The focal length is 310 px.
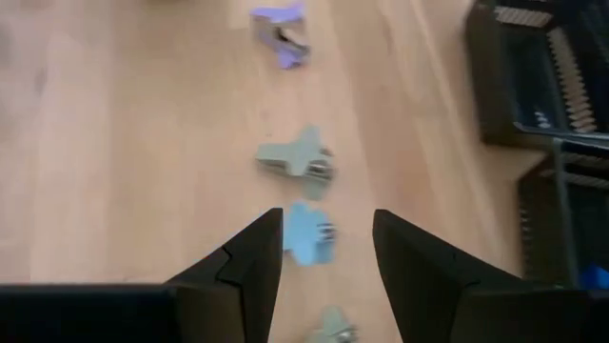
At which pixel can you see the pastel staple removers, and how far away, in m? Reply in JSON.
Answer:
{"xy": [306, 233], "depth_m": 0.180}

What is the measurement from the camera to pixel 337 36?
0.277 metres

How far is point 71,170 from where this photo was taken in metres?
0.213

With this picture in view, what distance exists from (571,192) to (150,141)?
33.8 centimetres

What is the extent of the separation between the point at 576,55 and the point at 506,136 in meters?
0.131

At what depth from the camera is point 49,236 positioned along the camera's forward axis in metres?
0.198

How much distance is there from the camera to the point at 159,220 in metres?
0.210

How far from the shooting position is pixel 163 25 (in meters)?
0.258

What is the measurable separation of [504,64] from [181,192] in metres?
0.253

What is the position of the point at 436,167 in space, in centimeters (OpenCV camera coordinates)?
(10.8, -0.3, 24.8)

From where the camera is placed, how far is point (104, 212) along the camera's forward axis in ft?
0.678

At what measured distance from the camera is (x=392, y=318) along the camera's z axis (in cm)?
20.8

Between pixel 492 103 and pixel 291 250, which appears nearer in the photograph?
pixel 291 250

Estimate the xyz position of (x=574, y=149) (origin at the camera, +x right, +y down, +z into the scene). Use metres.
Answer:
(0.188, -0.015, 0.211)

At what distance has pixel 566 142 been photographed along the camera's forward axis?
20.7 centimetres

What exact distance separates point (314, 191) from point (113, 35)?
0.207m

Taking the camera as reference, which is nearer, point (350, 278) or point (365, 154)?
point (350, 278)

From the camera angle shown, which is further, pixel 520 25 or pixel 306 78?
pixel 520 25
